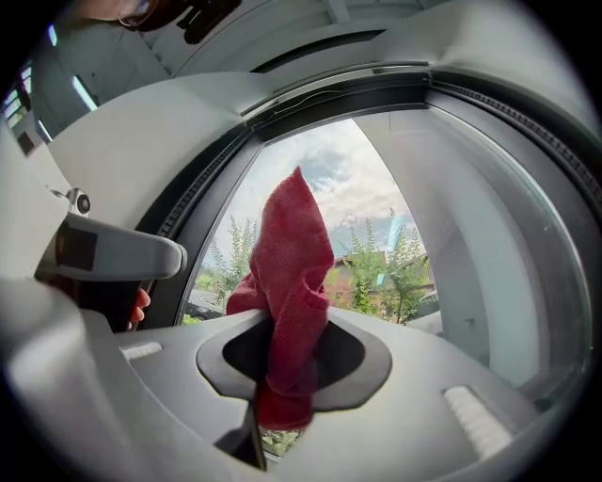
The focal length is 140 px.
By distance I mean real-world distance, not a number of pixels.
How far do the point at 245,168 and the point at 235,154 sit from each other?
0.053 m

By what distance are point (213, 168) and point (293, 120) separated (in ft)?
1.122

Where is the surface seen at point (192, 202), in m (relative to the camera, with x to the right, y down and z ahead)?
(-0.220, -0.074, 0.245)

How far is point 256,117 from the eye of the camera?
0.429m

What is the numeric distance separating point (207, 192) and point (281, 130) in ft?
1.278

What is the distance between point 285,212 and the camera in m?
0.089

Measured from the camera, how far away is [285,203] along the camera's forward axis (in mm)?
90

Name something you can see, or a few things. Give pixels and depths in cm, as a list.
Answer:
- red cloth (293, 283): 8.3 cm

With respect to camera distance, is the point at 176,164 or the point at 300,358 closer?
the point at 300,358

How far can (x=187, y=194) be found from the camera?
9.37 inches

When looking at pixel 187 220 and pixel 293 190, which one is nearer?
pixel 293 190

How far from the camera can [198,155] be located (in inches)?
11.43

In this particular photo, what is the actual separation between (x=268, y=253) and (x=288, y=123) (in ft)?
1.837

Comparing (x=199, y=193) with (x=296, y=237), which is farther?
(x=199, y=193)

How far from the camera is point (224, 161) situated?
12.88 inches

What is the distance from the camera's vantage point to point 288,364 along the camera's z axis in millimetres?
75

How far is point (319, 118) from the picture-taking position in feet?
1.380

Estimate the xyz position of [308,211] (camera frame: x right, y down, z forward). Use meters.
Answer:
(0.005, -0.017, 0.087)
